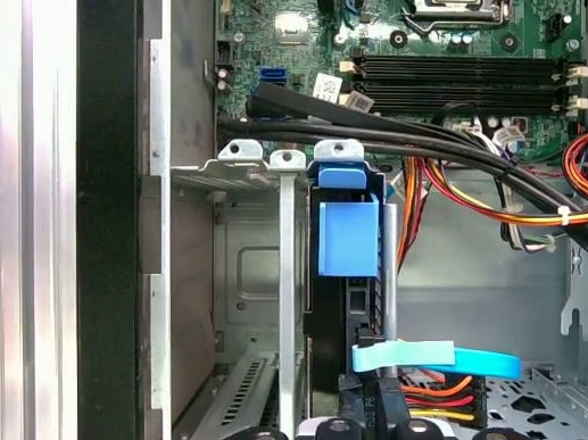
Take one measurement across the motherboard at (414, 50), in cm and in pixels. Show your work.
Real size ~ 24.2 cm
Edge pixels: (217, 50), (580, 50)
Size in the image = 580 - 217 = 363 px
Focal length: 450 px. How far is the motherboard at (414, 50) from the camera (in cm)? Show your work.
Depth = focal length * real size / size in the image = 450 * 24.2 / 363 = 30.0 cm
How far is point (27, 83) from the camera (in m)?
0.31
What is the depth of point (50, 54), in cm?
30.8
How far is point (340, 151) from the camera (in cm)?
15.8
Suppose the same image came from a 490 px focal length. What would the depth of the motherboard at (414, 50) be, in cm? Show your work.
Depth = focal length * real size / size in the image = 490 * 24.2 / 363 = 32.7 cm
